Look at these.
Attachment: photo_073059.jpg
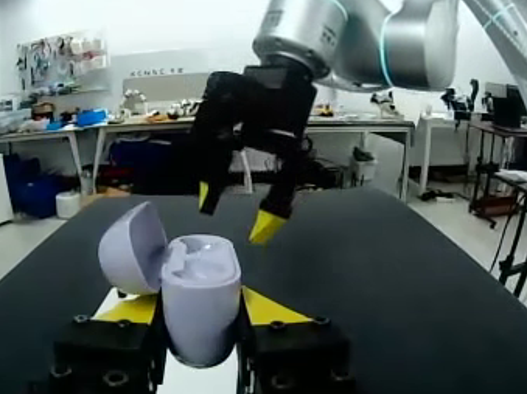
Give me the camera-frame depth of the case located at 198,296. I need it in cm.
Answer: Maybe 9.0cm.
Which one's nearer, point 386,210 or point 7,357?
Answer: The nearer one is point 7,357.
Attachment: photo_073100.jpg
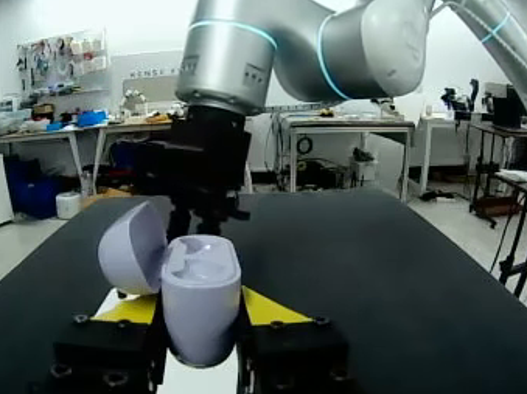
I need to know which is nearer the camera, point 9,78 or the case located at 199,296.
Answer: It's the case located at 199,296.
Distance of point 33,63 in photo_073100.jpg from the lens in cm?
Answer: The depth is 270.3cm.
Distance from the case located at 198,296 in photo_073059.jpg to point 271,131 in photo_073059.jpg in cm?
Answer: I'd say 25.6cm.
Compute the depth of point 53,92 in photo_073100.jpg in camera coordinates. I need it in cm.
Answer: Estimated at 281.0cm.
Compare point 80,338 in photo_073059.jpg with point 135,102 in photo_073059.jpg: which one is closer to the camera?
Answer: Point 80,338 in photo_073059.jpg is closest.
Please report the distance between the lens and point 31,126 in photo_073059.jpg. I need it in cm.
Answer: The camera is 250.7cm from point 31,126 in photo_073059.jpg.
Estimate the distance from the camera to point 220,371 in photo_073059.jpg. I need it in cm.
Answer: I'd say 25.9cm.
